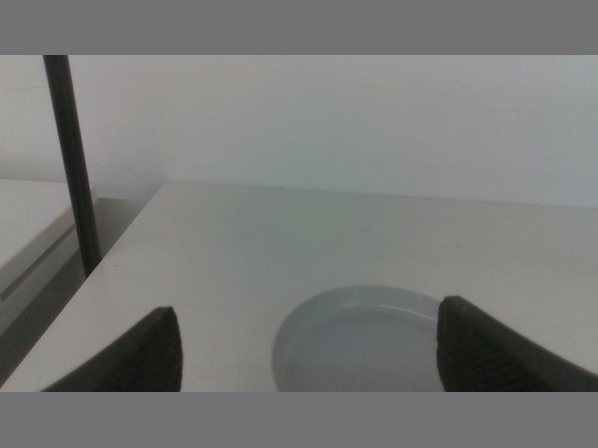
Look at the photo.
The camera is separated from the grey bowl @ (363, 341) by 36 centimetres.
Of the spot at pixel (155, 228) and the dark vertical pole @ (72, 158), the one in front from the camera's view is the dark vertical pole @ (72, 158).
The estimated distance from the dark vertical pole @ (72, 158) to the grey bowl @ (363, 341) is 31 centimetres.
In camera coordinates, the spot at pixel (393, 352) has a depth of 35 centimetres.
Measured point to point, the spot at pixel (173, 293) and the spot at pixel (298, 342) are 13 centimetres apart.
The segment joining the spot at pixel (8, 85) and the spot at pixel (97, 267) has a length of 33 centimetres.
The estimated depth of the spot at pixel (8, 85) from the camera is 58 centimetres.
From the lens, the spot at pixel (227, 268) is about 44 centimetres away.
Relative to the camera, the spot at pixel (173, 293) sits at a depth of 40 centimetres.
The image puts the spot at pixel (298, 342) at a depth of 35 centimetres.
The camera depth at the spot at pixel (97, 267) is 43 centimetres.
